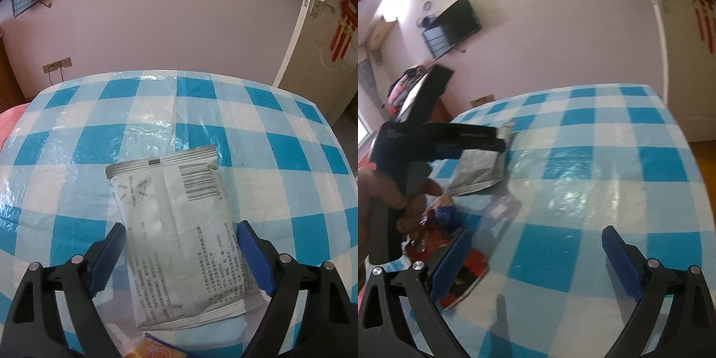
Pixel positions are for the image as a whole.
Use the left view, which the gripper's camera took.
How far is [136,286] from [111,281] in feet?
0.094

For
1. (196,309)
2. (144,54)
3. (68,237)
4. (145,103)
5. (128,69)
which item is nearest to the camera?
(196,309)

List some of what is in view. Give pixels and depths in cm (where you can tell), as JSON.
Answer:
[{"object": "silver foil packet", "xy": [142, 209], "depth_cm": 11.4}, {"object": "cream door", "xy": [321, 63]}, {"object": "orange packet", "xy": [153, 351]}]

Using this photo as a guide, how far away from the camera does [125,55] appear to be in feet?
3.201

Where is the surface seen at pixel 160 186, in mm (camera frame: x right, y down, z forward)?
(-14, 5, 121)

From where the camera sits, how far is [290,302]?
0.041 metres

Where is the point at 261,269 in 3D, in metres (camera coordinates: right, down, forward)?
(0.042, 0.046, 0.069)

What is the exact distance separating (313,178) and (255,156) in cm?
8.8

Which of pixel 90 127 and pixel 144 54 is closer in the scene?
pixel 90 127

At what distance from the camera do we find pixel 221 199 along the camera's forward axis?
4.70 inches

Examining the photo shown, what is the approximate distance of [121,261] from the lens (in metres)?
0.115

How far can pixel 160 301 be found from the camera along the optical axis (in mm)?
89

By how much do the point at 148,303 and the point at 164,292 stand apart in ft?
0.046

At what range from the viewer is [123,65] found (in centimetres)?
105.9

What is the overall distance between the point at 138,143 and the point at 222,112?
11.4cm

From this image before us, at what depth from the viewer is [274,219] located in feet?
0.448

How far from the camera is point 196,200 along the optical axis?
117 mm

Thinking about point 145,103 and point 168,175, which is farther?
point 145,103
